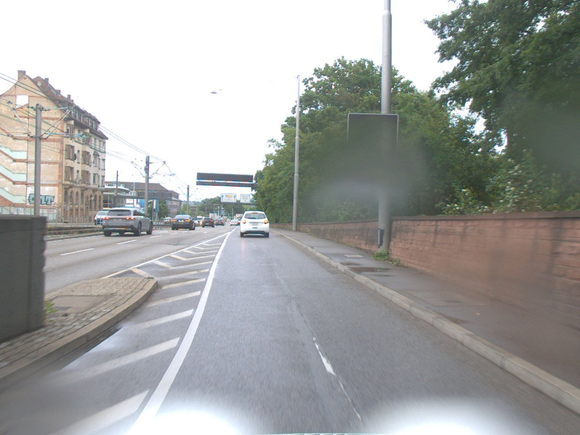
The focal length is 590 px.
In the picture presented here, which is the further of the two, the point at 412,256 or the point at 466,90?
the point at 466,90

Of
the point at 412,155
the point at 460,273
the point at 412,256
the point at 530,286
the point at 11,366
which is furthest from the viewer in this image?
the point at 412,155

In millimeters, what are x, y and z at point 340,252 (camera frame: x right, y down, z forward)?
(1698, 1120, 19622)

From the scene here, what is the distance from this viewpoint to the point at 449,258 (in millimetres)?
12128

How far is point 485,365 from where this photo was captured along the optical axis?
6035 millimetres

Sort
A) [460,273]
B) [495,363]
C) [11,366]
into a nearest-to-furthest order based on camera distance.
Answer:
[11,366]
[495,363]
[460,273]

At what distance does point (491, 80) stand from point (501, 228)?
10.4 meters

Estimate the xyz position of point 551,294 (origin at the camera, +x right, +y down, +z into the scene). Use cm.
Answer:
(355, 99, 794)

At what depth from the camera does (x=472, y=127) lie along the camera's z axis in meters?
26.7

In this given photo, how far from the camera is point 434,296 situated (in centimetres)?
991

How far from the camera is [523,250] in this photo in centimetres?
901

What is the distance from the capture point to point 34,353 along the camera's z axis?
5.95 metres

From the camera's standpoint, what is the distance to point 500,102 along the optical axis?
20644 mm

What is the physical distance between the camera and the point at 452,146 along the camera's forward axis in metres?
22.9

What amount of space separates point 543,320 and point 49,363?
6.03 m

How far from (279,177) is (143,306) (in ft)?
163

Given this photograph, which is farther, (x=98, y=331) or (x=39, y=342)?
(x=98, y=331)

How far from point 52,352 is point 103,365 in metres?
0.56

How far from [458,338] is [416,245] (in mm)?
7766

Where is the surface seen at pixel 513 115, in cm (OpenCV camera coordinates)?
(745, -324, 1948)

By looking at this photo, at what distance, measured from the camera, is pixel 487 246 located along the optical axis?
1040cm

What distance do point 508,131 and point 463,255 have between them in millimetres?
9871

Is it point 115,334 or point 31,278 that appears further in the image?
point 115,334
